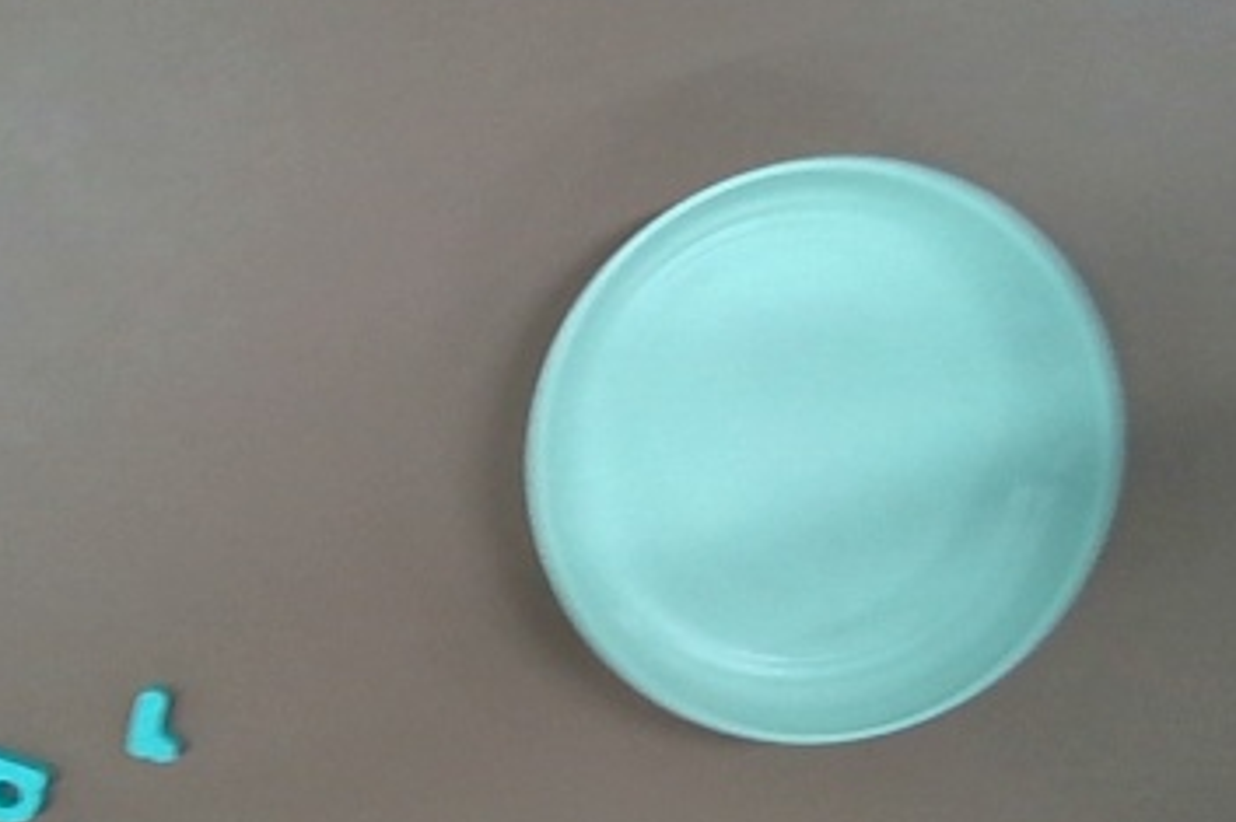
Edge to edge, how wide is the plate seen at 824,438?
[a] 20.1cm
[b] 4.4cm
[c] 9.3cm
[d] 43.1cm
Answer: a
